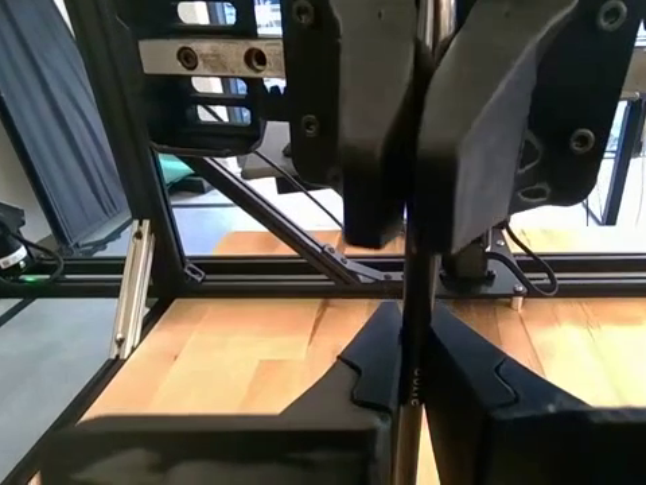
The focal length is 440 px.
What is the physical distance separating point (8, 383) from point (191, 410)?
1.689 metres

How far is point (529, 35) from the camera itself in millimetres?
63

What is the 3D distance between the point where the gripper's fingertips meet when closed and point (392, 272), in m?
0.434

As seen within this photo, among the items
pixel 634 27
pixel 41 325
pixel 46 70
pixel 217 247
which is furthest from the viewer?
pixel 46 70

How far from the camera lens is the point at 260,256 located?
0.600 meters

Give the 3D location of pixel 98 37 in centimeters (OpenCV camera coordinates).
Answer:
(-20.9, -19.2, 43.0)

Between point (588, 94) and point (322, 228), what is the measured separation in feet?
2.076

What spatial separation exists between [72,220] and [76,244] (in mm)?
142

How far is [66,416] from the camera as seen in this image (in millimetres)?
409

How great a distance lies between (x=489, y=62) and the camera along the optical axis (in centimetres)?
6.0

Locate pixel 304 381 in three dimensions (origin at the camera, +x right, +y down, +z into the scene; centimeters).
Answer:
(-1.6, 13.0, 41.2)

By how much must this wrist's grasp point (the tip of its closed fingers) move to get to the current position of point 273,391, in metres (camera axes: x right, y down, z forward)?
(-0.067, 0.118, 0.300)

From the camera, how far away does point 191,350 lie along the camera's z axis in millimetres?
472

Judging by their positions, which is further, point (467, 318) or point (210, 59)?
point (467, 318)

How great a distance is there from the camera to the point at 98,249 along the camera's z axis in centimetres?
274.0

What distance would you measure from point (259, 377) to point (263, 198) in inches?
7.61

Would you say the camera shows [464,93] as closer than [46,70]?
Yes

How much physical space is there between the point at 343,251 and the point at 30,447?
0.392 meters

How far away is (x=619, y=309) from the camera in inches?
17.58

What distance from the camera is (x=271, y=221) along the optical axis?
0.501 metres

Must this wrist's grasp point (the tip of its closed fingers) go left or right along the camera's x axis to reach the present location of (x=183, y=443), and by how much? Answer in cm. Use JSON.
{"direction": "left", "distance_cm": 3.4}

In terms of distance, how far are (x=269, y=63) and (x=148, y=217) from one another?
44.0cm

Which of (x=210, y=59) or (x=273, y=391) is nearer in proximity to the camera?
(x=210, y=59)

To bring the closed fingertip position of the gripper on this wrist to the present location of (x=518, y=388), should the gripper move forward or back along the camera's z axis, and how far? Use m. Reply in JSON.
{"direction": "back", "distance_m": 0.047}

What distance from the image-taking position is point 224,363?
44.9cm

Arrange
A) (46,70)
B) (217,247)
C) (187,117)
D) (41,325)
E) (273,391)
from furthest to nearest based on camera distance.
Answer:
(46,70)
(41,325)
(217,247)
(273,391)
(187,117)

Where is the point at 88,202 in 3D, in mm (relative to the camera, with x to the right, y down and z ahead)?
(-1390, -237, 2756)
